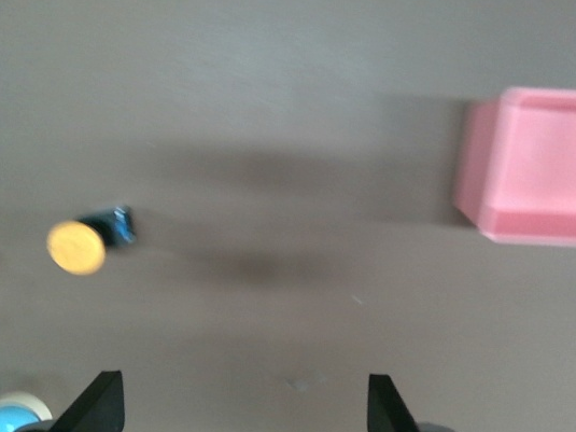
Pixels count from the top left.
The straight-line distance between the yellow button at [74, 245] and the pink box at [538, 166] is 15 inches.
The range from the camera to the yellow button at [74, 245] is 12 inches.
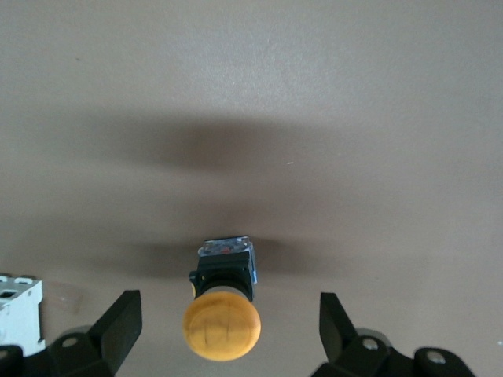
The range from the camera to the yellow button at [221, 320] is 6 inches.
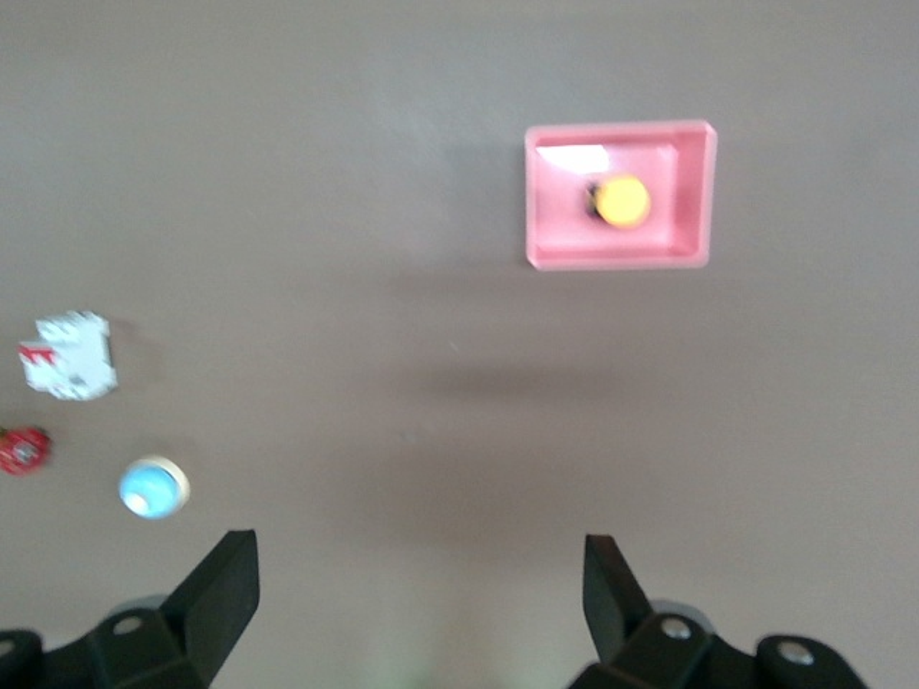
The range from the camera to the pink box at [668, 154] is 20 inches.
